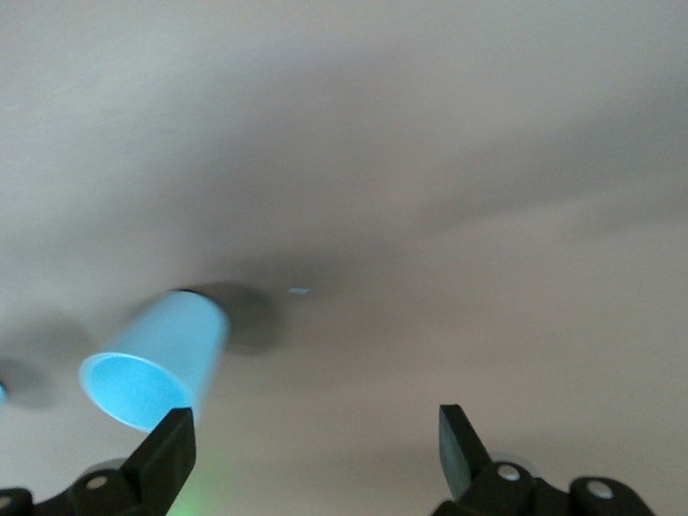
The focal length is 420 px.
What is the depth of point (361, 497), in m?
0.453
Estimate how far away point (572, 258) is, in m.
0.270
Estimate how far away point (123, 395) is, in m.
0.288
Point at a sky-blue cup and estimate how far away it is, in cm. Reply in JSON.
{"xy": [146, 387], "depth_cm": 29.6}
